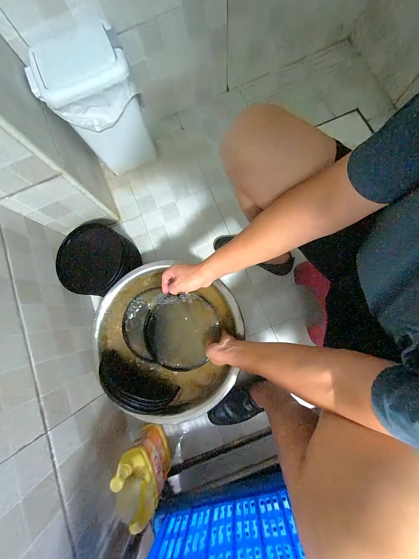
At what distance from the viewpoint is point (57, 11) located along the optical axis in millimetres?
535

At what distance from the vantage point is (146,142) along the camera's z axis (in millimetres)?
795

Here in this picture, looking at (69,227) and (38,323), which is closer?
(38,323)

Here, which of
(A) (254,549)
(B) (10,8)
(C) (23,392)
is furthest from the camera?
(B) (10,8)

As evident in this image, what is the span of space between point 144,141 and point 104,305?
2.085ft

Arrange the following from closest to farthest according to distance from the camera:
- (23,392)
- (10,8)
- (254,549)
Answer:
(254,549) → (23,392) → (10,8)

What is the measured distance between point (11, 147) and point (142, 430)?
840 mm

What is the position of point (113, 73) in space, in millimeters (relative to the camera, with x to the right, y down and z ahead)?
(-258, -555, 547)

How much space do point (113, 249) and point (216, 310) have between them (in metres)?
0.449

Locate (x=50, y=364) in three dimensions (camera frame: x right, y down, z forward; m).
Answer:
(-0.416, 0.224, 0.533)

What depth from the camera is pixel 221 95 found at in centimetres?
76.1

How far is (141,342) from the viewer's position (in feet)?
2.063

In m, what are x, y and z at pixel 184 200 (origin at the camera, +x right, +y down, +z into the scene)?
(-0.103, -0.320, 0.824)

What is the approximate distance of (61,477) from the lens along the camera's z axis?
1.493ft

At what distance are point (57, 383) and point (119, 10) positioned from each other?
3.425 feet

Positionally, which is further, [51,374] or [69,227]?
[69,227]

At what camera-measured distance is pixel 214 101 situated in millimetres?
781

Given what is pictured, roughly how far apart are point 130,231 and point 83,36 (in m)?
0.563

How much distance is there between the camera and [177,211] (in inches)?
31.94

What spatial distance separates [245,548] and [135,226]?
917 mm

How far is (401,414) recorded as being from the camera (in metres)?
0.227

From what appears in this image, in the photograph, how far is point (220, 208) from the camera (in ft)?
2.662

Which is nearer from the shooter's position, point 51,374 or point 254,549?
point 254,549
